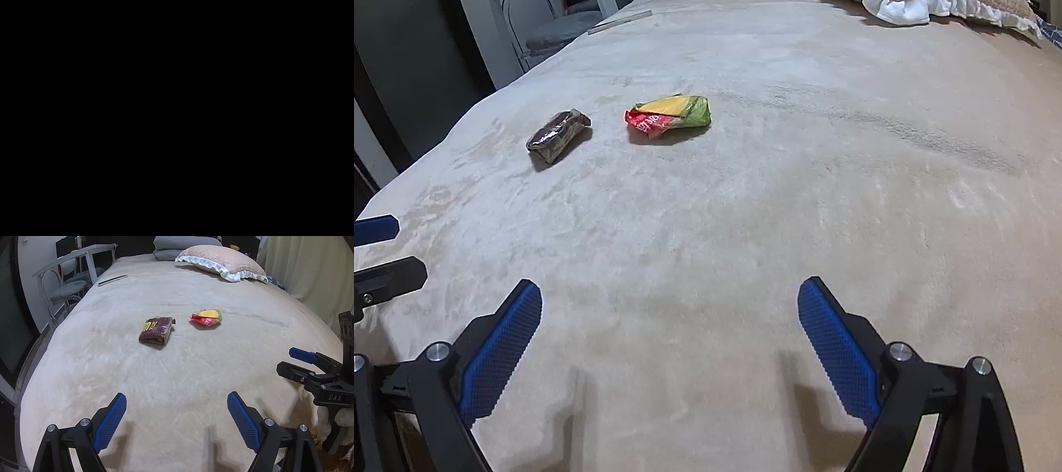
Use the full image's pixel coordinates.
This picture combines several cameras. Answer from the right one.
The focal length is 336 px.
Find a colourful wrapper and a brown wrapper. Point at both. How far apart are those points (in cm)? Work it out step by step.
Colourful wrapper: pixel (670, 115), depth ≈ 26.3 cm
Brown wrapper: pixel (558, 135), depth ≈ 28.5 cm
Gap across the image ≈ 10.0 cm
Depth gap = 28.5 - 26.3 = 2.2 cm
Total distance = sqrt(gap across the image^2 + depth gap^2) = sqrt(10.0^2 + 2.2^2) = 10.2 cm
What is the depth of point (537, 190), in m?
0.27
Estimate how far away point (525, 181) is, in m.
0.28
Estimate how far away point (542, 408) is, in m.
0.14
